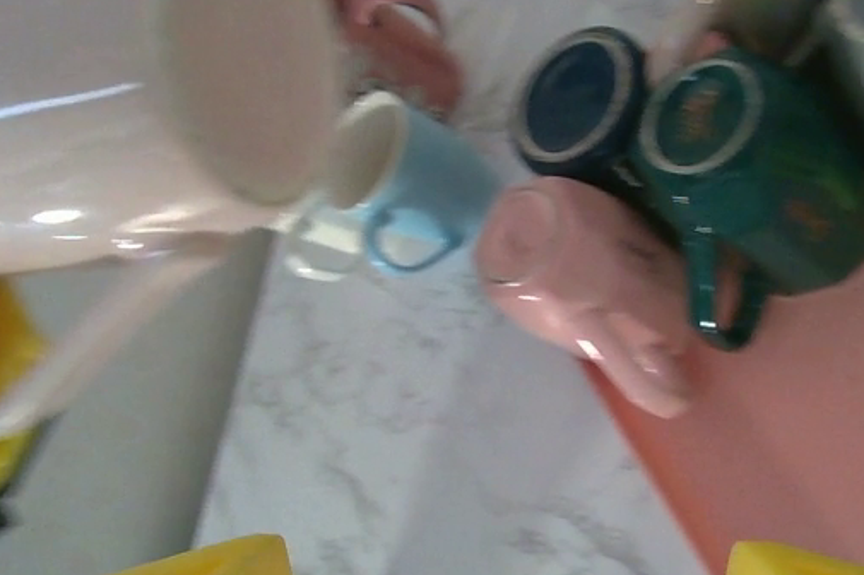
Operator: Switching this landscape shot to portrait by rotating it 90 degrees to the left, is the dark green mug located at (746, 161) above or below the pink mug located at (575, 267)?
Robot: Above.
Operator: Suppose the dark green mug located at (746, 161) leans over sideways onto the pink mug located at (575, 267). Which side of the dark green mug located at (746, 161) should be propped, left or right, camera's view?
Robot: Left.
